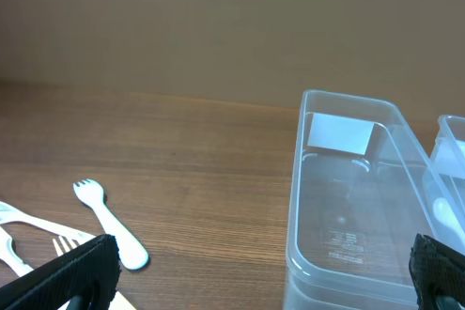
Distance from the end of the fingers to the white plastic utensil @ column 89, row 192, please. Use inches. Answer in JSON. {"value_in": 12.7}
I want to touch the white handle @ column 132, row 253. How should I move, in my own frame, in inches? Answer in JSON. Use signs: + is left and up and forward. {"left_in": 4.9, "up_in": -5.7, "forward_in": 5.4}
